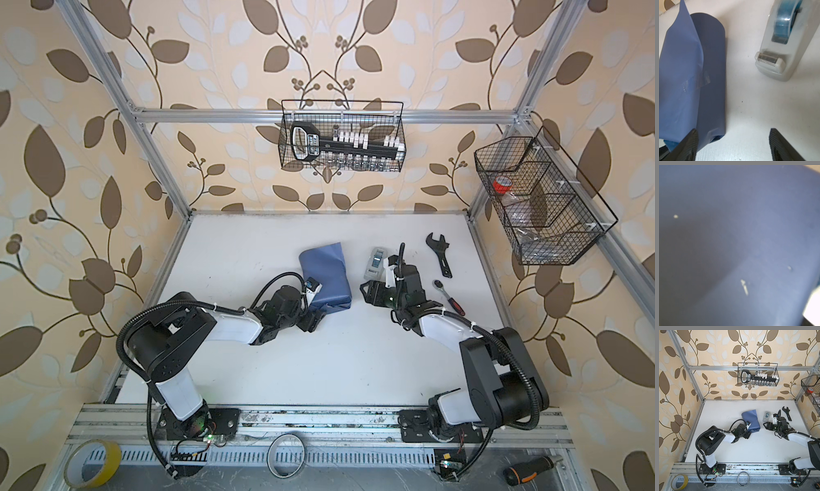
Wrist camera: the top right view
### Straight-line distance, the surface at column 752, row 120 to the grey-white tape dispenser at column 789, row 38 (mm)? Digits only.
124

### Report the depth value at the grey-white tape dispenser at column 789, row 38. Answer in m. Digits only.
0.134

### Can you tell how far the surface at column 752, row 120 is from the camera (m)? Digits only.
0.170

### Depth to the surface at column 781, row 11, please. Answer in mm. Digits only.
122

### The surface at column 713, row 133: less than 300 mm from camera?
Yes

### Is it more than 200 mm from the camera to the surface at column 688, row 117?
No

